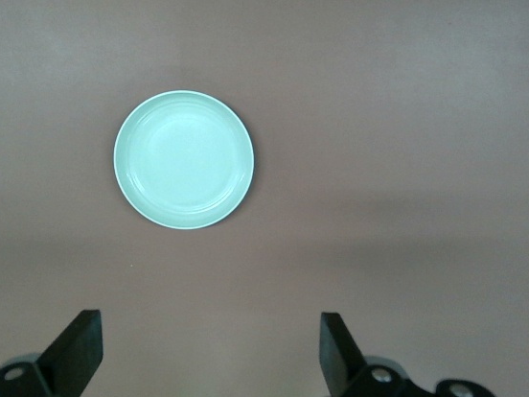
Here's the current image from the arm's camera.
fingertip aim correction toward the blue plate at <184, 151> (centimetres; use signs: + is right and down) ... (-6.6, -6.6)
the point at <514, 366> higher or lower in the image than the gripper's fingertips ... lower
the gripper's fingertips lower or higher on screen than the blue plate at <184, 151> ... lower
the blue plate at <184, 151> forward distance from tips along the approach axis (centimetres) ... 39.2
